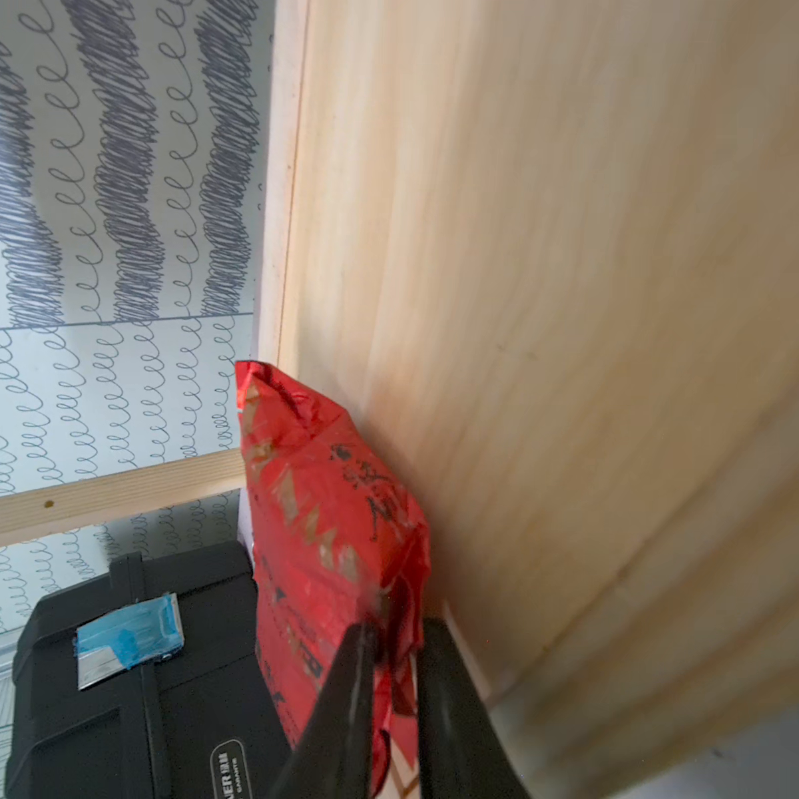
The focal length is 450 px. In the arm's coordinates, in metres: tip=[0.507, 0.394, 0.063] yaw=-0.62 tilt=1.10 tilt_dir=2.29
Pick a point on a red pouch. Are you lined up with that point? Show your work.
Red pouch: pixel (332, 527)
Where the gripper would land if it went straight down: (454, 619)
Offset right in the picture ≈ -0.010 m
Offset up in the picture ≈ 0.023 m
Picture right, in the arm's axes = (cos(yaw), sin(yaw)) = (cos(-0.62), sin(-0.62)) = (0.814, -0.581)
Picture up, in the arm's axes = (-sin(yaw), cos(yaw)) = (0.581, 0.814)
Move = offset right * picture right + offset up * picture up = -0.010 * (0.814, -0.581) + 0.023 * (0.581, 0.814) = (0.005, 0.025) m
New position = tip + move = (0.507, 0.394) + (0.005, 0.025) = (0.512, 0.419) m
Length of the move = sqrt(0.005^2 + 0.025^2) = 0.025 m
Lined up (within 0.02 m)? 0.025 >= 0.02, so no
